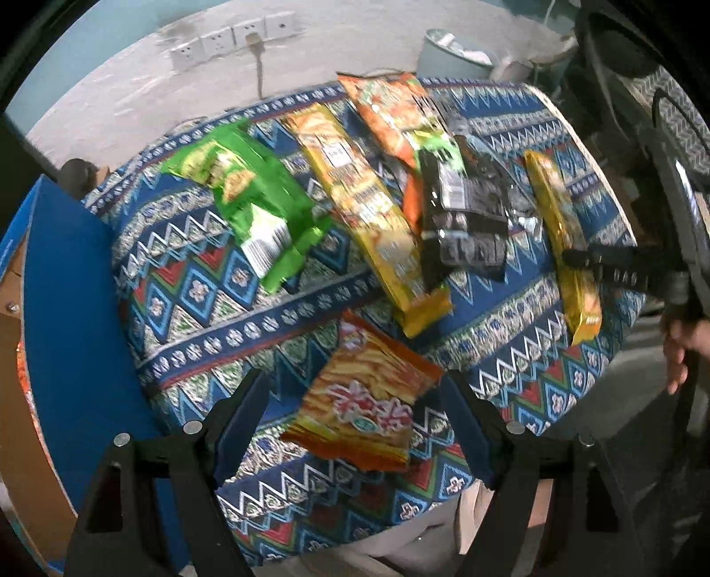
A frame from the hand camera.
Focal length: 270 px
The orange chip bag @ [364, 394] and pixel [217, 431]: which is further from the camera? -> the orange chip bag @ [364, 394]
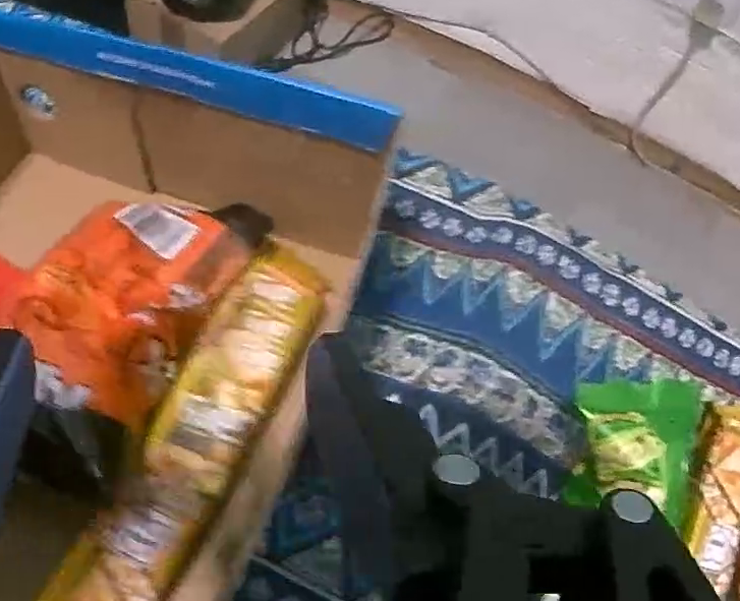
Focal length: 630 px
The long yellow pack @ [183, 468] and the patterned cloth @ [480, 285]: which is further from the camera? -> the patterned cloth
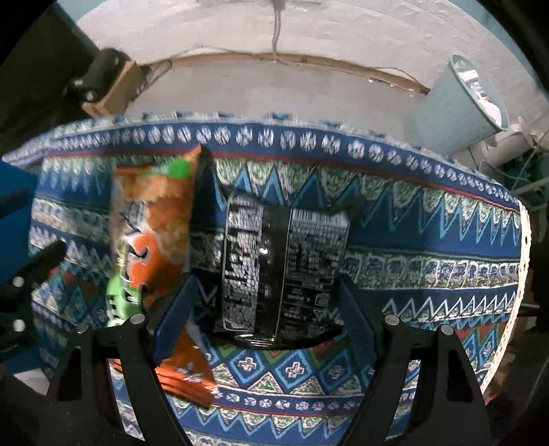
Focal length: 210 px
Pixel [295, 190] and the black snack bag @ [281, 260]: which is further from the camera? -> pixel [295, 190]
